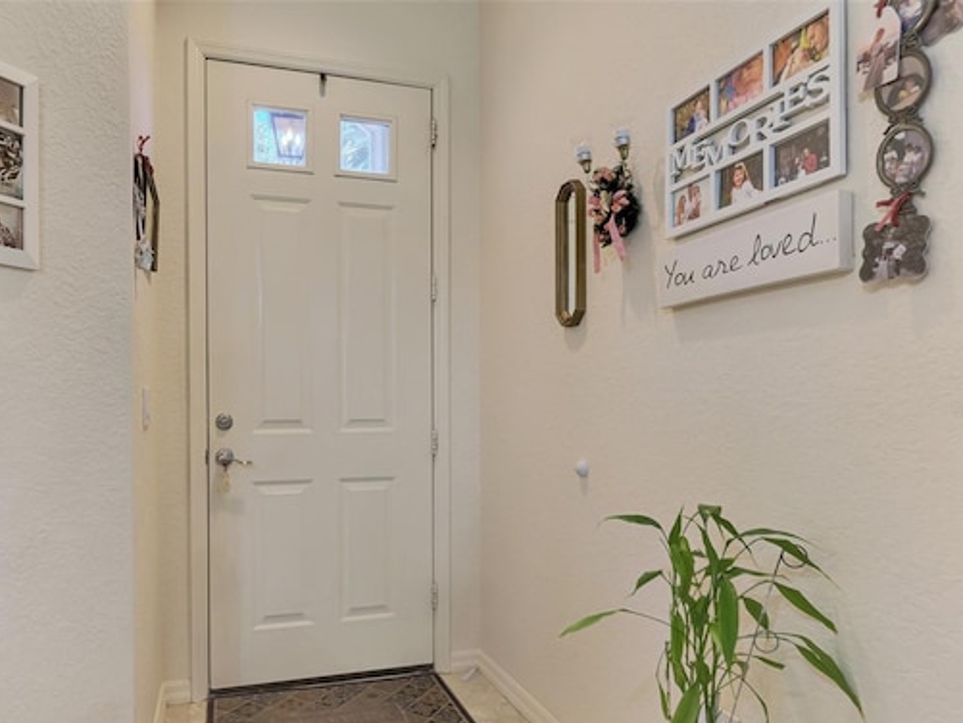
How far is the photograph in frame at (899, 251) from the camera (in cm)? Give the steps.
Edges: (861, 249), (929, 249)
True size ≈ 10.8 cm
Size in the image = 929 - 861 = 68 px
Focal length ≈ 670 px
Distance = focal length * true size / size in the image = 670 * 10.8 / 68 = 106.4 cm
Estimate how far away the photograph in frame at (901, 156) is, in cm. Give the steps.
Edges: (904, 122), (904, 188)
True size ≈ 10.5 cm
Size in the image = 188 - 122 = 66 px
Distance = focal length * true size / size in the image = 670 * 10.5 / 66 = 106.6 cm
